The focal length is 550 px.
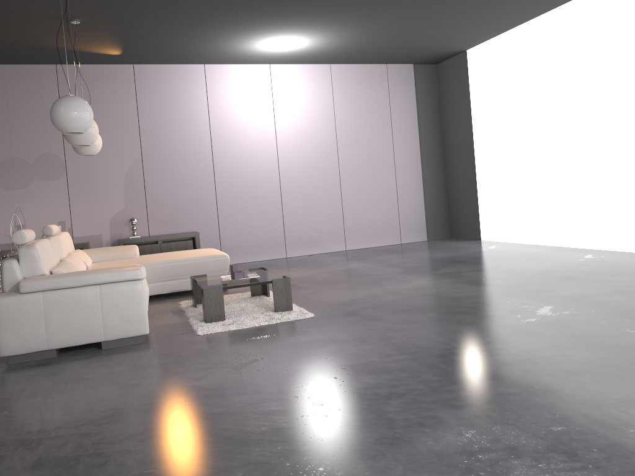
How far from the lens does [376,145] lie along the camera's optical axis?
9040 mm

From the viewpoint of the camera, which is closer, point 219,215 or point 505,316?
point 505,316

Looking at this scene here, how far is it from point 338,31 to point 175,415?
5.70 meters

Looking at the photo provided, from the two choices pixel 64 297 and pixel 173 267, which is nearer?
pixel 64 297

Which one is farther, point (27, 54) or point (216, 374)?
point (27, 54)

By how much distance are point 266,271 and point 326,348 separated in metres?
1.83

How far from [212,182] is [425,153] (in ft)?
12.0

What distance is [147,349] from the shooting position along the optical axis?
3.64 metres

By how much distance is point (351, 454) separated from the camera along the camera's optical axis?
194 cm

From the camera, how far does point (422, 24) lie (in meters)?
7.05

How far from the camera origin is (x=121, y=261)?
5761mm

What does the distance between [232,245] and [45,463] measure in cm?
619

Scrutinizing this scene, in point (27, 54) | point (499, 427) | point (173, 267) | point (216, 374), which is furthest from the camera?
point (27, 54)

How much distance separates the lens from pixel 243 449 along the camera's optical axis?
80.9 inches

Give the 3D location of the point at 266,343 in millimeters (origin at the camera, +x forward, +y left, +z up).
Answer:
(3558, 327, -857)

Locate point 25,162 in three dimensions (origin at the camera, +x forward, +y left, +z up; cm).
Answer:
(734, 390, 64)

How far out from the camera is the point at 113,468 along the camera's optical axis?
1.99 m

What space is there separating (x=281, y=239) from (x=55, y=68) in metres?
3.97

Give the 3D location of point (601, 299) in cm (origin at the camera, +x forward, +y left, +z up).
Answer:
(400, -206, -64)

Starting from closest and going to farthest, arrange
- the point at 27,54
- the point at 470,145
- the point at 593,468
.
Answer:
1. the point at 593,468
2. the point at 27,54
3. the point at 470,145

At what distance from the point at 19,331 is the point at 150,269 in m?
2.02

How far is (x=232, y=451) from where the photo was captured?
6.71 ft

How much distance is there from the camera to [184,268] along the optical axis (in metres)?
5.65
